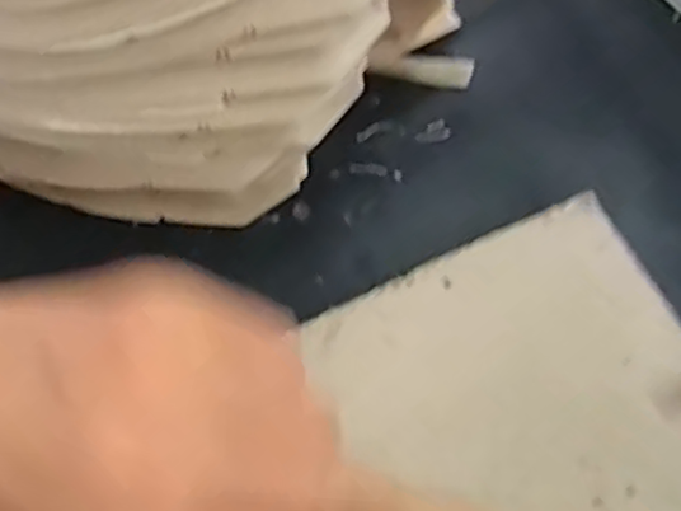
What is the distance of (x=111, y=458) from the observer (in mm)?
154

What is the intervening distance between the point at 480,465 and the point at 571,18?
22.9cm

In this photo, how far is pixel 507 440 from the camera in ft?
1.061

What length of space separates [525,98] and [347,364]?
166 mm

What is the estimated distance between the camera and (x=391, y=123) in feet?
1.283

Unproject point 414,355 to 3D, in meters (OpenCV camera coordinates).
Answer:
(0.027, 0.040, 0.330)

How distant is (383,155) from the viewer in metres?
0.384

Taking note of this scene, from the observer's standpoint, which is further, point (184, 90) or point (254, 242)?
point (254, 242)

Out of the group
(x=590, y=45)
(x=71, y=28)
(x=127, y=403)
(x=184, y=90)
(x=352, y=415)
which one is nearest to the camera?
(x=127, y=403)

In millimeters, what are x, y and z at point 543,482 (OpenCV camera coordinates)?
(73, 86, 319)

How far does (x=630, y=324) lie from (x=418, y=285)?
0.084 metres

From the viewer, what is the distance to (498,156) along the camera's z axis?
1.288 feet

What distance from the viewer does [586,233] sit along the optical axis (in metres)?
0.356

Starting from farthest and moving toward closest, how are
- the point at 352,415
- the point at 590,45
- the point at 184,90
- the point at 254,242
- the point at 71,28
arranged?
the point at 590,45 → the point at 254,242 → the point at 352,415 → the point at 184,90 → the point at 71,28

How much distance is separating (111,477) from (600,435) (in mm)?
228

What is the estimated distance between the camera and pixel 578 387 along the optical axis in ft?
1.101

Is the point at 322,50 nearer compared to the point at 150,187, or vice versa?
the point at 322,50

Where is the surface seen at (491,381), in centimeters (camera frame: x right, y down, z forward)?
(5.7, 5.0, 33.2)

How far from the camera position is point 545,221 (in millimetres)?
356

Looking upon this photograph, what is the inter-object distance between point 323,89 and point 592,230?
132 millimetres

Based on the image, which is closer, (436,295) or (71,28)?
(71,28)

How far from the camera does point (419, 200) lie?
0.378 m

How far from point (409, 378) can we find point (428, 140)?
0.398ft
